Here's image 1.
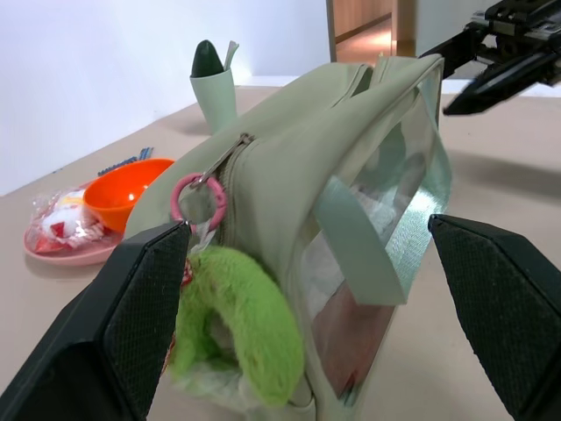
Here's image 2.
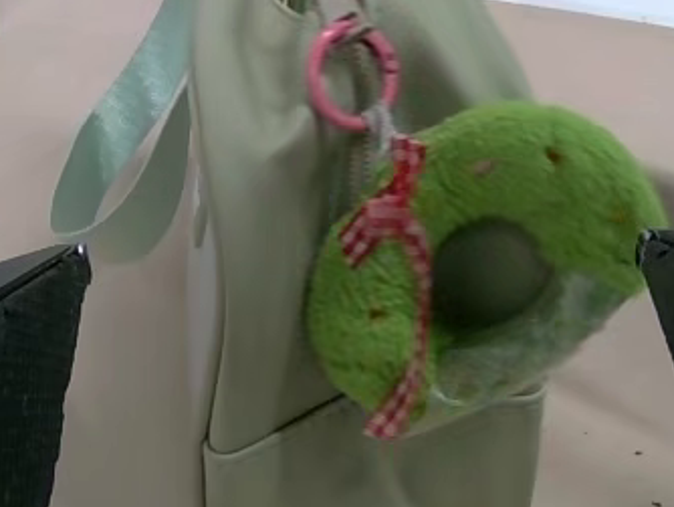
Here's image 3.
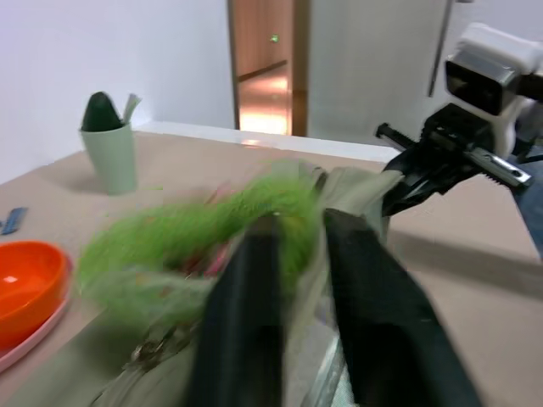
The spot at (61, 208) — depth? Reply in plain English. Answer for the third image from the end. The camera sees the spot at (61, 208) at a depth of 14.7 inches.
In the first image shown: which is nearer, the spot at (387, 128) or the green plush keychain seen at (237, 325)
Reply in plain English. Comparing the spot at (387, 128) with the green plush keychain seen at (237, 325), the nearer to the camera is the green plush keychain seen at (237, 325).
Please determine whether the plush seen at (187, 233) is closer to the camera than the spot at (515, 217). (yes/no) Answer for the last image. yes
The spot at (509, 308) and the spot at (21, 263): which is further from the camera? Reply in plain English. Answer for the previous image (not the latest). For the spot at (509, 308) versus the spot at (21, 263), the deeper object is the spot at (509, 308).
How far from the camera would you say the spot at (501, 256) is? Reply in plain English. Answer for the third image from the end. The spot at (501, 256) has a depth from the camera of 2.8 inches.
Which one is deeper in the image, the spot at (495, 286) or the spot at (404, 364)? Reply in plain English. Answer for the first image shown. Of the spot at (404, 364) and the spot at (495, 286), the more distant from the viewpoint is the spot at (404, 364).
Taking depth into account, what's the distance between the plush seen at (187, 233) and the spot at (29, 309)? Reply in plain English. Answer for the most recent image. The direct distance between the plush seen at (187, 233) and the spot at (29, 309) works out to 8.9 inches.
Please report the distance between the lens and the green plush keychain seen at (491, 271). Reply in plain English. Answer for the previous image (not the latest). The distance between the lens and the green plush keychain seen at (491, 271) is 6.2 inches.
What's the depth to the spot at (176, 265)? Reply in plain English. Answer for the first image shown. The spot at (176, 265) sits 3.6 inches from the camera.
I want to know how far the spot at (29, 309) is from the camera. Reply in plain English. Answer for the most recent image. The spot at (29, 309) lies at roughly 10.3 inches from the camera.
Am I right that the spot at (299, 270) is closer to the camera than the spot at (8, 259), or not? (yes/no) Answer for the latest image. yes
